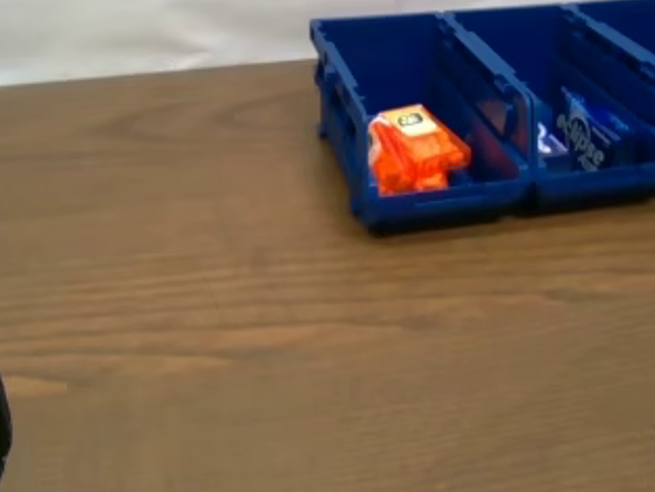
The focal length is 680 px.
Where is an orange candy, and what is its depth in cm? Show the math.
Position in the image: (415, 151)
Edge pixels: (368, 153), (464, 144)
Span in pixels = √((464 − 368)² + (153 − 144)²) = 96 px
Physical span ≈ 5.8 cm
Depth = focal length × physical span / span in pixels = 680 × 5.8 / 96 = 41.1 cm
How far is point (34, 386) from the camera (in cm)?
31.0
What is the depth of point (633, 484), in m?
0.27
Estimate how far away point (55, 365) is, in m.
0.32
